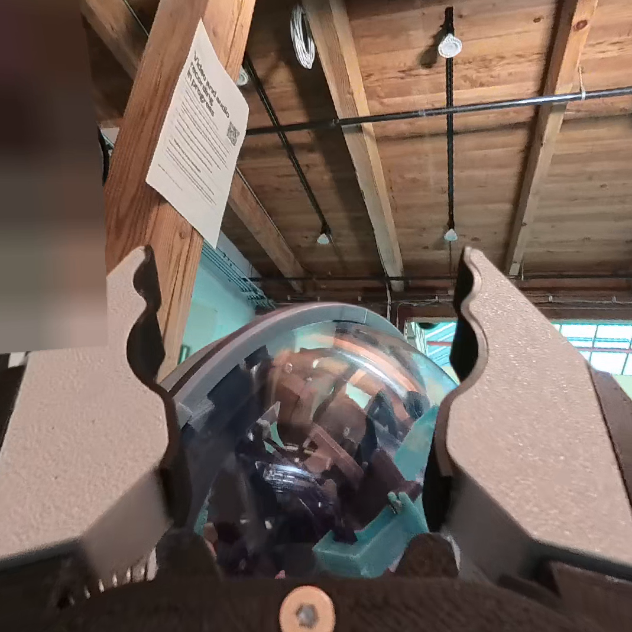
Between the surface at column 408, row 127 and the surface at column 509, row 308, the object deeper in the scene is the surface at column 408, row 127.
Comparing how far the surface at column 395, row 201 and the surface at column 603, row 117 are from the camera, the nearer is the surface at column 603, row 117.
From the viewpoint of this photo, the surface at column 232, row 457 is 0.15 m away.
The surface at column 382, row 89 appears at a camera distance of 3.13 m.
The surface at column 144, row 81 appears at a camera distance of 1.07 m.
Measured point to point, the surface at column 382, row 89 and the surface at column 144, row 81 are 2.44 m apart.
